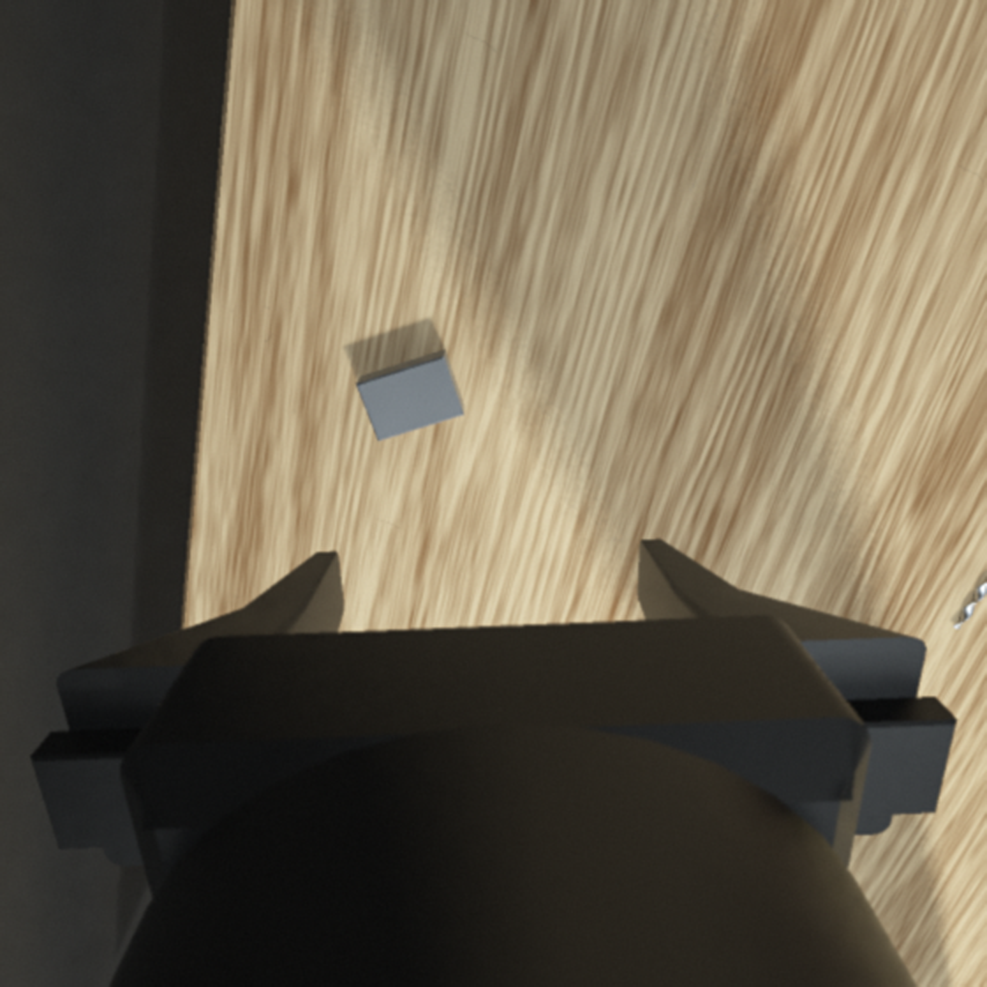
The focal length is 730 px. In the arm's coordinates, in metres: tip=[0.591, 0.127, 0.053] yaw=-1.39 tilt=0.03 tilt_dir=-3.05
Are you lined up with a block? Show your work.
Block: at (411, 395)
Spot straight below the gripper: (485, 412)
Gap right in the picture ≈ -0.025 m
Gap up in the picture ≈ 0.011 m
Picture right, in the arm's axes = (cos(yaw), sin(yaw)) = (cos(-1.39), sin(-1.39)) = (0.180, -0.984)
Picture up, in the arm's axes = (-sin(yaw), cos(yaw)) = (0.984, 0.180)
Move = gap right × picture right + gap up × picture up = -0.025 × (0.180, -0.984) + 0.011 × (0.984, 0.180) = (0.006, 0.027) m
Target = tip + move = (0.591, 0.127) + (0.006, 0.027) = (0.597, 0.154) m
Distance to move = √(0.006² + 0.027²) = 0.028 m
Lined up (within 0.02 m)? 0.028 ≥ 0.02, so no
